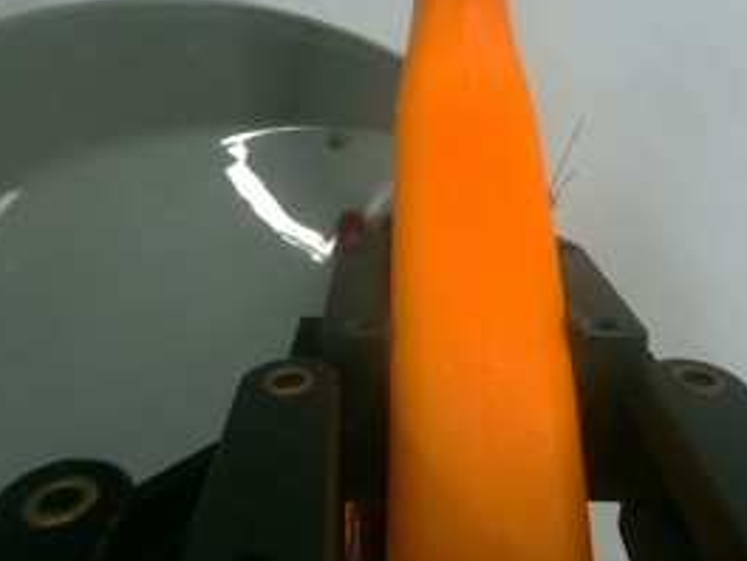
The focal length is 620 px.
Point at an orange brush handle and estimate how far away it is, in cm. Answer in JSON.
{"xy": [488, 471], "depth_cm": 6.9}
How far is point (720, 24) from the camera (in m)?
0.206
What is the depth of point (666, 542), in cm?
6.6
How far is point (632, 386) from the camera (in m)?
0.076
